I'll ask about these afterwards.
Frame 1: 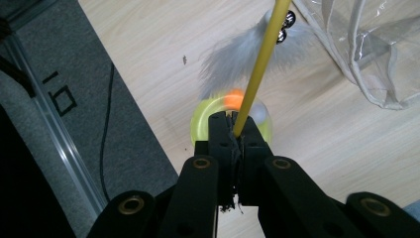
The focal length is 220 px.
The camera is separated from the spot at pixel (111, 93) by 1.07 m.
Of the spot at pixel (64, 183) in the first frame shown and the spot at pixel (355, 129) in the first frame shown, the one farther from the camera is the spot at pixel (64, 183) in the first frame shown.
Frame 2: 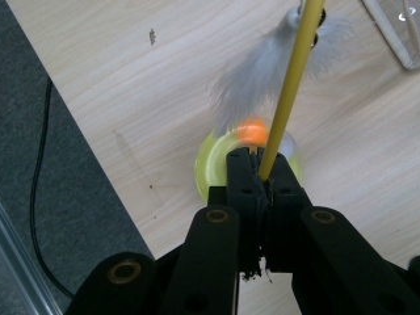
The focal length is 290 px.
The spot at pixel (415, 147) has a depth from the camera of 0.28 m.
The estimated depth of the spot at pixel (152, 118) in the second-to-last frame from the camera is 0.38 m.
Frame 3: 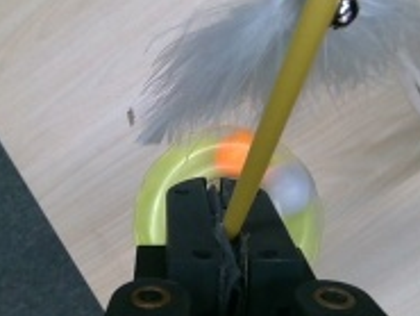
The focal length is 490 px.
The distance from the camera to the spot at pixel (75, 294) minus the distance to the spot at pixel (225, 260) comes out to 0.99 m.
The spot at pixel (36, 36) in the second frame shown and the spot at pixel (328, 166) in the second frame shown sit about 0.33 m from each other.
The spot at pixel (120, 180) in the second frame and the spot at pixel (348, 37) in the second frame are 0.28 m apart.
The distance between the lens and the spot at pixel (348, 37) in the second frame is 0.28 m.
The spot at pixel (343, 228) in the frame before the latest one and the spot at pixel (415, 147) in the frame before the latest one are 0.28 m apart.
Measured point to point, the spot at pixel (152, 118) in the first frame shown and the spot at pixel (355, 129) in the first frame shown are 0.34 m apart.
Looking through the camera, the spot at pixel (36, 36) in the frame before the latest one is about 0.30 m away.
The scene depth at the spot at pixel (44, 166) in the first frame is 1.12 m.
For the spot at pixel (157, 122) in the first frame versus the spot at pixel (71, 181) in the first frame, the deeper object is the spot at pixel (71, 181) in the first frame.
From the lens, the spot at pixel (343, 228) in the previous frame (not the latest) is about 0.07 m away.
